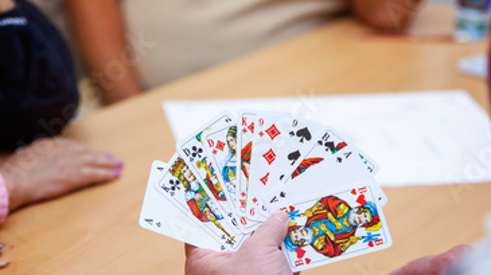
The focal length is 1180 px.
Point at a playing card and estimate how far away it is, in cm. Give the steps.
Position in the image: (326, 169)
Edges: (262, 195), (367, 157)
Span in pixels = √((367 − 262)² + (195 − 157)²) = 112 px
Physical span ≈ 9.0 cm
Distance = focal length × physical span / span in pixels = 1180 × 9.0 / 112 = 94.8 cm
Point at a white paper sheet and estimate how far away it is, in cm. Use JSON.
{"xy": [385, 130], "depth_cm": 127.0}
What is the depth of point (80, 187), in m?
1.144
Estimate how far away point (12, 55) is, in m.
1.171
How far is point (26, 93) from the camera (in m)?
1.192
